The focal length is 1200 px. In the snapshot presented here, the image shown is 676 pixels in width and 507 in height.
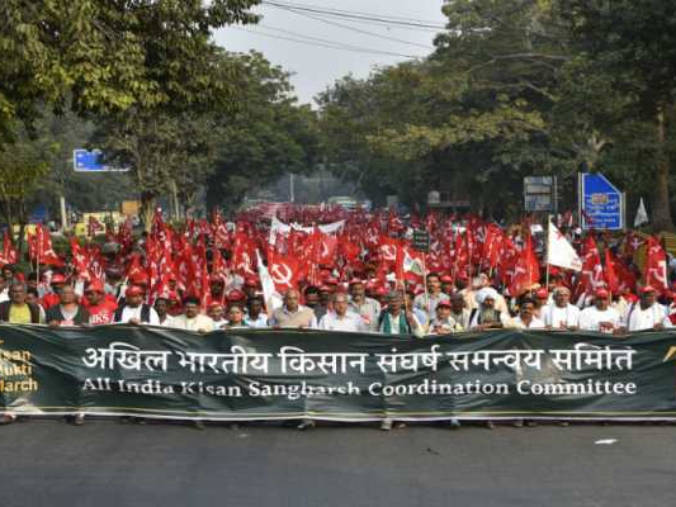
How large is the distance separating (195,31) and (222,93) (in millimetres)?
1003

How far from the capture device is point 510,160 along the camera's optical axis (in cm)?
4863

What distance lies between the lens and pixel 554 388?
11.4 metres

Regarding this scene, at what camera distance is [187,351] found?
38.1 ft

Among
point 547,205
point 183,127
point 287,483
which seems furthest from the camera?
point 183,127

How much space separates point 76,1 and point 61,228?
181ft

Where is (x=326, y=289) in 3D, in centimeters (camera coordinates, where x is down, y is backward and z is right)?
(43, -1417, -13)

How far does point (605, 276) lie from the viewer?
14.4 metres

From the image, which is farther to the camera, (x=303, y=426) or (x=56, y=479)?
(x=303, y=426)

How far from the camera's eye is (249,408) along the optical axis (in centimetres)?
1152

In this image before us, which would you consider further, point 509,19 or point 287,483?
point 509,19

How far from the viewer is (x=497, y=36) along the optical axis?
158 feet

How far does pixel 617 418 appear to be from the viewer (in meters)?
11.4

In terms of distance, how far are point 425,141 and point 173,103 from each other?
92.9 feet

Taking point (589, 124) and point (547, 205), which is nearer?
point (547, 205)

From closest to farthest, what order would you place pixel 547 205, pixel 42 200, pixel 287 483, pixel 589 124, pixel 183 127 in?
pixel 287 483 < pixel 547 205 < pixel 589 124 < pixel 183 127 < pixel 42 200

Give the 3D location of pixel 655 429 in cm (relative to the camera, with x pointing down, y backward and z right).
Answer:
(167, -1134, 301)

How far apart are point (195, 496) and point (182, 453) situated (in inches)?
63.9

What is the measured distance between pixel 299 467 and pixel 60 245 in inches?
1192

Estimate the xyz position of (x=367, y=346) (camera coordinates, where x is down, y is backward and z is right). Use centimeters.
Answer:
(89, -1153, 28)

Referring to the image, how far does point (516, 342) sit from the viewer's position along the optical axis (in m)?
11.5

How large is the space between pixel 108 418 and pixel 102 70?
218 inches

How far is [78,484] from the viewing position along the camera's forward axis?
9.06 m
